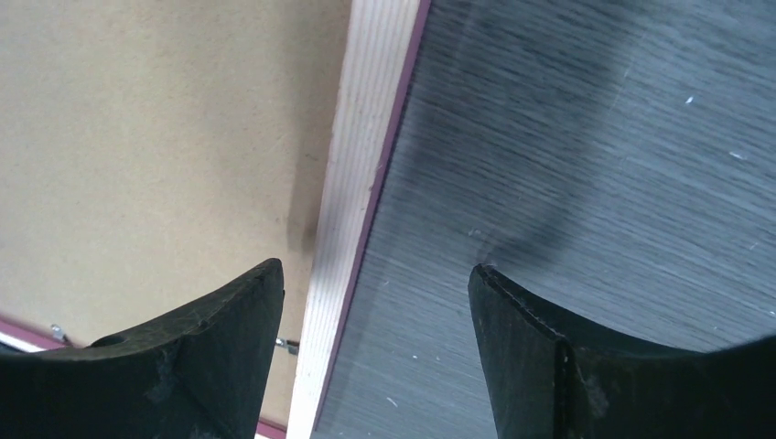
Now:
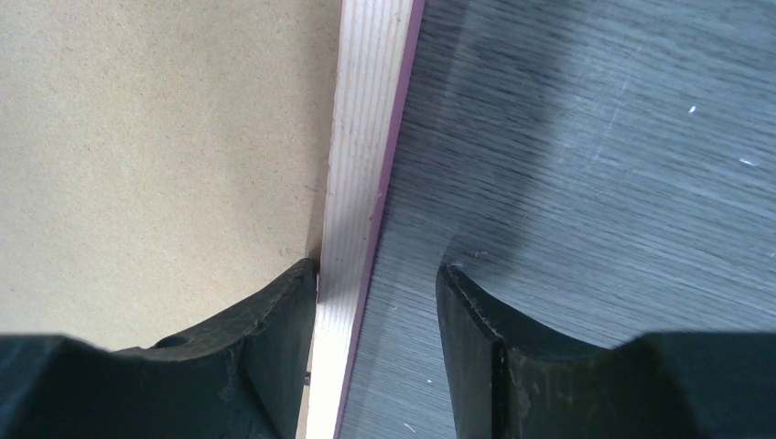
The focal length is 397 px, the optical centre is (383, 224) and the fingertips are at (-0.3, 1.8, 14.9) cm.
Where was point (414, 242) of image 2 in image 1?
[409, 218]
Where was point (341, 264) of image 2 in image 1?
[338, 234]
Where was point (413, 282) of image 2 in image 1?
[406, 258]
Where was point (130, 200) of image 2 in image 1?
[128, 160]
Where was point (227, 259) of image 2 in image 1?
[223, 225]
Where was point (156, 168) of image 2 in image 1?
[156, 129]
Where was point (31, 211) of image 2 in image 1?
[26, 167]
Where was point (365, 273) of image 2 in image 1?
[359, 245]
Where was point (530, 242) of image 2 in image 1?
[523, 224]
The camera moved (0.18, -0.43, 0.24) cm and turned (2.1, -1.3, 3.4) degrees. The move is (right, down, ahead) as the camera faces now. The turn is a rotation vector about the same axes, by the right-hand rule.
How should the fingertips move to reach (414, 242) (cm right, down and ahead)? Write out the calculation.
In image 1: (409, 218)
Lens distortion: small, but the parallax is too slight for a reliable depth
Estimated depth ≈ 14.2 cm
Right of the camera = (x - centre x) × depth / focal length = (414 - 383) × 14.2 / 397 = 1.1 cm
Down from the camera = (y - centre y) × depth / focal length = (242 - 224) × 14.2 / 397 = 0.6 cm
Offset = (right, down, depth) - fingertips = (1.1, 0.6, 14.2) - (-0.3, 1.8, 14.9) = (1.4, -1.2, -0.7) cm
Would closing now pinch that exact spot? maybe
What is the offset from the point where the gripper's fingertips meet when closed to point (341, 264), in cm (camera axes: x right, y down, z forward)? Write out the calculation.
In image 1: (338, 234)
Lens distortion: small
Corrected for the turn = (338, 234) rotated by (-2.1, 1.3, -3.4) degrees = (348, 251)
Shift in y = 251 - 264 = -13 px
Pixels from centre = 251 - 224 = 27 px
Depth = (focal length × move down - pixels from centre × move ahead) / shift = (397 × (-0.43) - 27 × 0.24) / (-13) = (-170.71 - 6.48) / (-13) = -177.19 / (-13) = 13.6 cm
Right of the camera = (x - centre x) × depth / focal length = (341 - 383) × 13.6 / 397 = -1.4 cm
Down from the camera = (y - centre y) × depth / focal length = (264 - 224) × 13.6 / 397 = 1.4 cm
Offset = (right, down, depth) - fingertips = (-1.4, 1.4, 13.6) - (-0.3, 1.8, 14.9) = (-1.1, -0.4, -1.3) cm
Would closing now pinch that exact spot? maybe
